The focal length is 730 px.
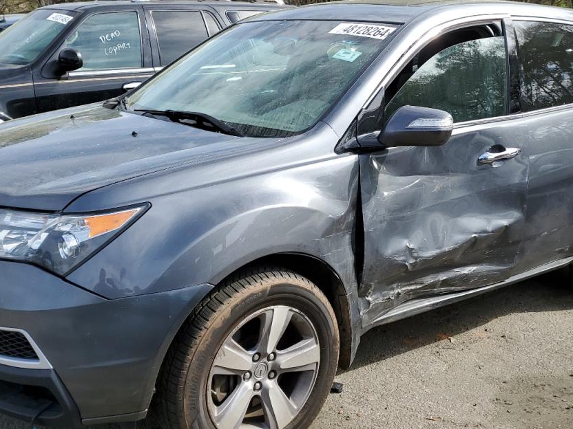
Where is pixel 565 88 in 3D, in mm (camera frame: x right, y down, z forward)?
(1606, -726, 4182)

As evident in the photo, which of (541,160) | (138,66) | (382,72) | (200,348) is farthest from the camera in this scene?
(138,66)

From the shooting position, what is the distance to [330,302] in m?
3.17

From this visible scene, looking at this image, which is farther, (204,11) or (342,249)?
(204,11)

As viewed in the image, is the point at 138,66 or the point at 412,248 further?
the point at 138,66

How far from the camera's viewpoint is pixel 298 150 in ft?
9.80

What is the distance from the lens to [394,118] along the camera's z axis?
3096 mm

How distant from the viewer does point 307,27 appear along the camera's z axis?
3831 millimetres

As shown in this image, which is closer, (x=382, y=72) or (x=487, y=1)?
(x=382, y=72)

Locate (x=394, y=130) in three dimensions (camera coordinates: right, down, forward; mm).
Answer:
(455, -355, 3068)

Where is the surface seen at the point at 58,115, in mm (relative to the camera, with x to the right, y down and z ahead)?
(-1224, -529, 3916)

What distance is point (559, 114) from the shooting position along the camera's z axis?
4.05m

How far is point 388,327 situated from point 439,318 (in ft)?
1.19

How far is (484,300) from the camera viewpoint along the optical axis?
489 centimetres

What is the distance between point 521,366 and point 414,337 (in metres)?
0.63

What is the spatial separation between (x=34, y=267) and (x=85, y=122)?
1.31 metres

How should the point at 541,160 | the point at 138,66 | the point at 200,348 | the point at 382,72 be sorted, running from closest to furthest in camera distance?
the point at 200,348
the point at 382,72
the point at 541,160
the point at 138,66

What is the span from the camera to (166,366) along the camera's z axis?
263cm

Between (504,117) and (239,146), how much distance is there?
1.55m

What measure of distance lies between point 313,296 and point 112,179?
92cm

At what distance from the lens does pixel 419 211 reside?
3346 mm

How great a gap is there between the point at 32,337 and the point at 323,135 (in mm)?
1411

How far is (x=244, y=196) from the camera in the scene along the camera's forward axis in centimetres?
274
